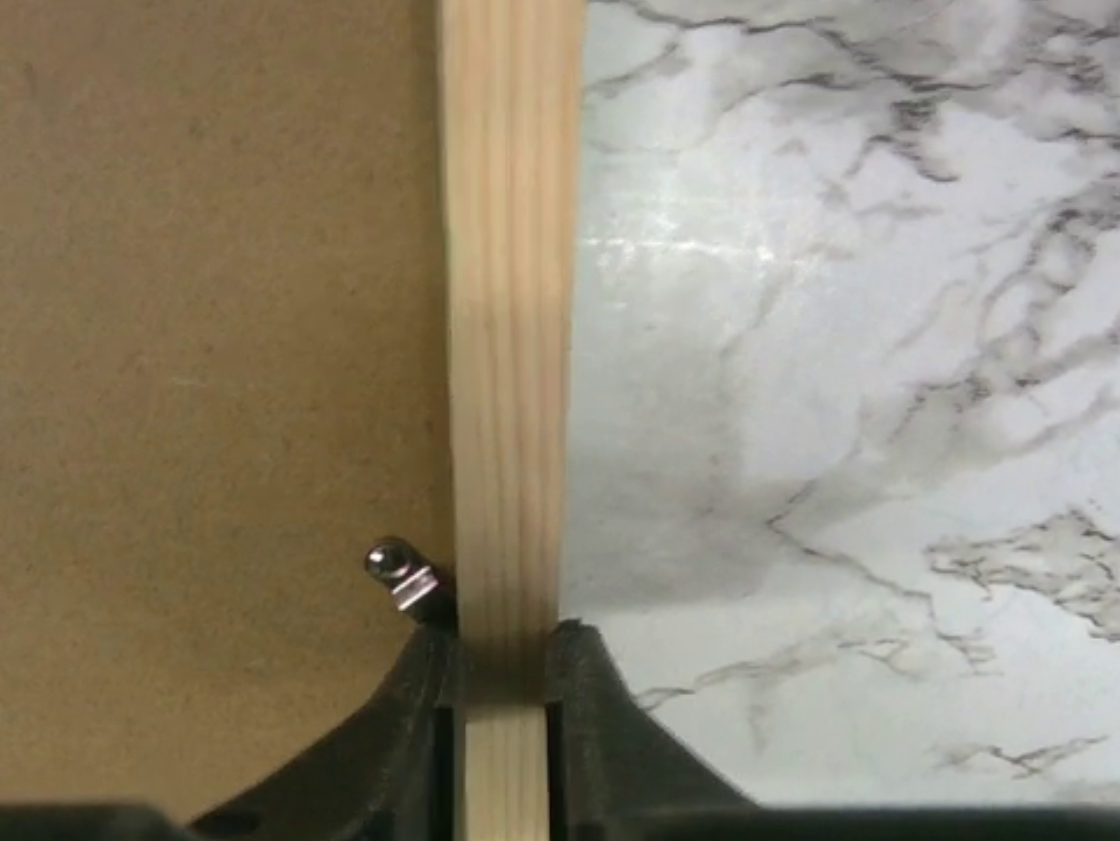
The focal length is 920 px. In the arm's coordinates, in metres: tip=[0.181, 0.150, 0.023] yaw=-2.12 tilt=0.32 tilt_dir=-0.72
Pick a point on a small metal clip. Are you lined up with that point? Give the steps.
Small metal clip: pixel (401, 569)
Where the gripper would land: (513, 647)
Gap right in the image ≈ -0.017 m
Gap up in the image ≈ 0.014 m
Image right, in the arm's axes = (cos(yaw), sin(yaw)) = (cos(-2.12), sin(-2.12)) = (-0.522, -0.853)
Image up, in the arm's axes = (-sin(yaw), cos(yaw)) = (0.853, -0.522)
Move = gap right · image right + gap up · image up = -0.017 · (-0.522, -0.853) + 0.014 · (0.853, -0.522) = (0.021, 0.007) m
Goal = tip + move = (0.181, 0.150) + (0.021, 0.007) = (0.202, 0.157) m
Length of the move = √(0.021² + 0.007²) = 0.022 m
Lined up (within 0.02 m)? 0.022 ≥ 0.02, so no
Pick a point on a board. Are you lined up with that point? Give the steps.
Board: pixel (103, 313)
Where the gripper would land: (513, 647)
Gap right in the image ≈ -0.050 m
Gap up in the image ≈ 0.057 m
Image right, in the arm's axes = (cos(yaw), sin(yaw)) = (cos(-2.12), sin(-2.12)) = (-0.522, -0.853)
Image up, in the arm's axes = (-sin(yaw), cos(yaw)) = (0.853, -0.522)
Move = gap right · image right + gap up · image up = -0.050 · (-0.522, -0.853) + 0.057 · (0.853, -0.522) = (0.075, 0.013) m
Goal = tip + move = (0.181, 0.150) + (0.075, 0.013) = (0.256, 0.163) m
Length of the move = √(0.075² + 0.013²) = 0.076 m
Lined up (within 0.02 m)? 0.076 ≥ 0.02, so no
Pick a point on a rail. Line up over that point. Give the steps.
Rail: pixel (511, 266)
Where the gripper would land: (513, 647)
Gap right in the image ≈ 0.002 m
Gap up in the image ≈ 0.062 m
Image right, in the arm's axes = (cos(yaw), sin(yaw)) = (cos(-2.12), sin(-2.12)) = (-0.522, -0.853)
Image up, in the arm's axes = (-sin(yaw), cos(yaw)) = (0.853, -0.522)
Move = gap right · image right + gap up · image up = 0.002 · (-0.522, -0.853) + 0.062 · (0.853, -0.522) = (0.052, -0.034) m
Goal = tip + move = (0.181, 0.150) + (0.052, -0.034) = (0.233, 0.116) m
Length of the move = √(0.052² + (-0.034)²) = 0.062 m
Lined up before the move (within 0.02 m)? 0.062 ≥ 0.02, so no
